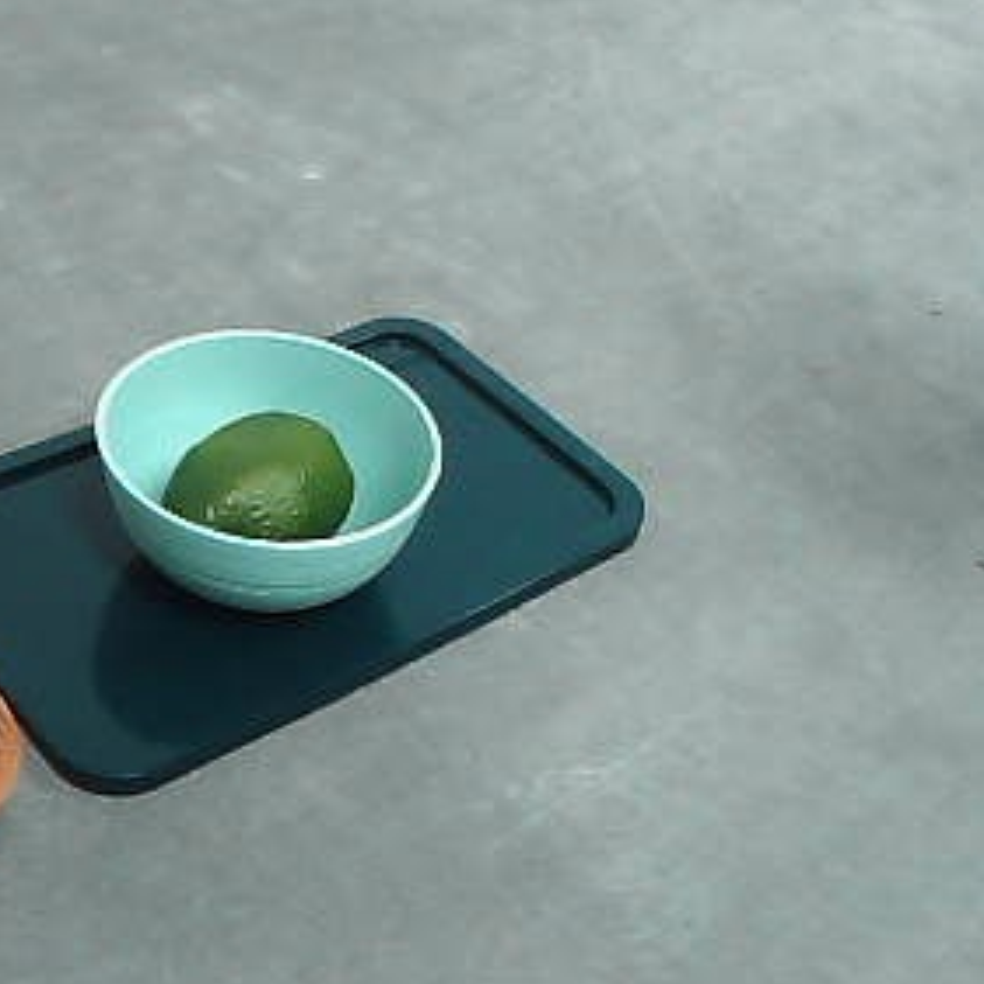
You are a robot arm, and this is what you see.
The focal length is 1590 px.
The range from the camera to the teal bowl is 57.8 cm.
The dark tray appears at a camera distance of 53.9 cm.
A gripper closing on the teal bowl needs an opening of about 11.6 cm.
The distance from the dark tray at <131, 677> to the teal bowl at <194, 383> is 11.6 cm.
